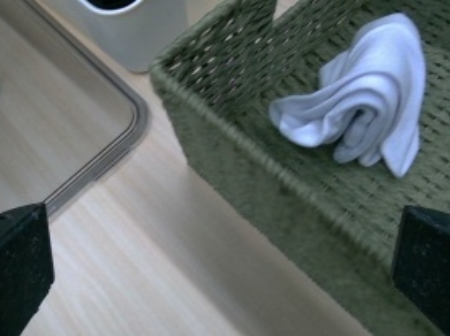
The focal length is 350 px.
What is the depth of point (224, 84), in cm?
22.9
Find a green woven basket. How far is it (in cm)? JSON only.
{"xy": [322, 205], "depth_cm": 13.7}
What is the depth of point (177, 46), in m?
0.17
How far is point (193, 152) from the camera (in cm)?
23.2
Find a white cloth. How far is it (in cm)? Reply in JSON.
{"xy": [361, 110], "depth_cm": 21.4}
